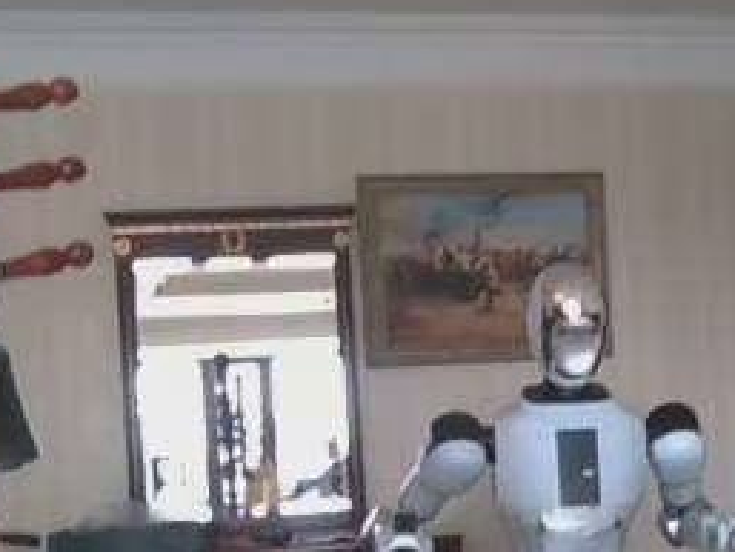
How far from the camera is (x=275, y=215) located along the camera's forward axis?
357.9 cm

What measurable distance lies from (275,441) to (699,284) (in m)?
1.485

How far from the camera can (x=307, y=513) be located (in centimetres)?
346.2

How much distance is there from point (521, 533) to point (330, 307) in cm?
165.2

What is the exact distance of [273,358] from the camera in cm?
352.9

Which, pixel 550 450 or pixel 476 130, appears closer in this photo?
pixel 550 450

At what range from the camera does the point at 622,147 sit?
12.346 feet

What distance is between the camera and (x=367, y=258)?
362.9 centimetres

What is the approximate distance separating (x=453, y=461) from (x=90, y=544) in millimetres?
1367

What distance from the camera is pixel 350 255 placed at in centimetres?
360.2

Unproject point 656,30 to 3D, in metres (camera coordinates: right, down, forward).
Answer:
(0.973, -0.821, 3.832)

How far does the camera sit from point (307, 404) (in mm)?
3515

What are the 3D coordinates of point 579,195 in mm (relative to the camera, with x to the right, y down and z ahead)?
(696, -259, 3711)

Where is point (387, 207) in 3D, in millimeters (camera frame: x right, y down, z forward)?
(71, -209, 3663)

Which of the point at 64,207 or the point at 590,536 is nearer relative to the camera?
the point at 590,536

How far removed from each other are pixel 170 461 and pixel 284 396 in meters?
0.394

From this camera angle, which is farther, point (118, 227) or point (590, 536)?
point (118, 227)

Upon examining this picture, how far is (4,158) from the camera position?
362.8 centimetres

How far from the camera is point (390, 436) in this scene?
3.551m

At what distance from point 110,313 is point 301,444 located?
2.275 feet

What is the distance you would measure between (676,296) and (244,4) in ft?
5.379
